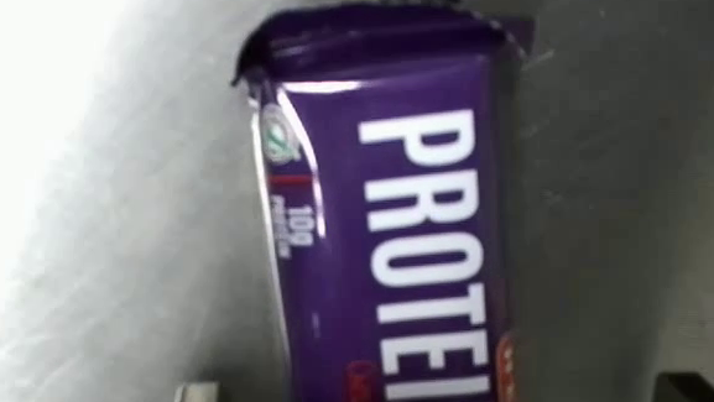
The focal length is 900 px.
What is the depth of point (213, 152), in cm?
15.6
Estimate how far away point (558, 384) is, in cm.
16.9
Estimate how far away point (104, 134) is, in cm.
15.4
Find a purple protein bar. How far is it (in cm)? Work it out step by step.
Pixel: (369, 76)
Edge pixels: (282, 310), (509, 310)
Size in pixels = 509 − 282 = 227 px
Physical size ≈ 3.7 cm
Distance from the camera = focal length × physical size ÷ size in pixels = 900 × 3.7 ÷ 227 = 14.7 cm
